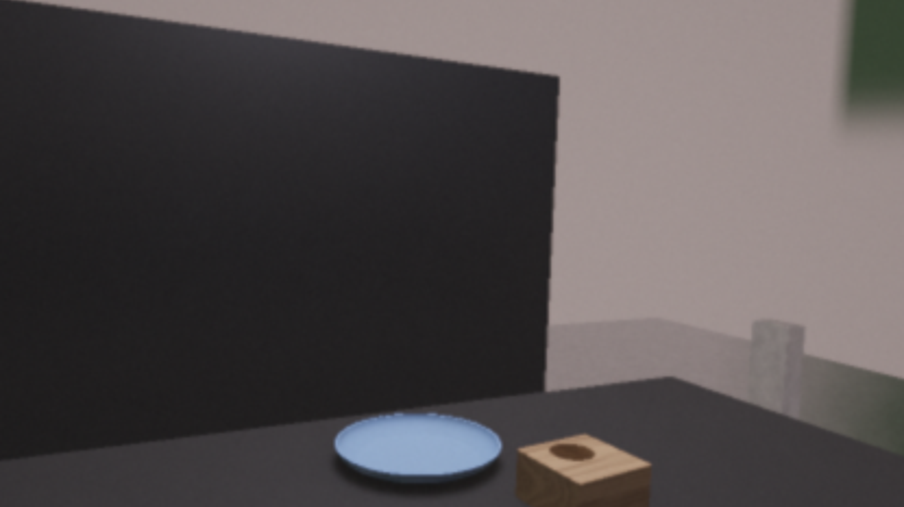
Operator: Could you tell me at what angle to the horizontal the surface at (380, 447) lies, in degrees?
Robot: 2
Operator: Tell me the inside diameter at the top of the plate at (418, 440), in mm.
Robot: 127
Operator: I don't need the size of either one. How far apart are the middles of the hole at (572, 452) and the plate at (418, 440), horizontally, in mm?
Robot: 128
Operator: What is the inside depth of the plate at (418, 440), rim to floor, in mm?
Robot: 12
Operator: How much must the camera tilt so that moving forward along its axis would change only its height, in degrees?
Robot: 85
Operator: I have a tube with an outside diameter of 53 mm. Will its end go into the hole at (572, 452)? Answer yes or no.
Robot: no
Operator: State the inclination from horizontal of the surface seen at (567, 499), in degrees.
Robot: 90
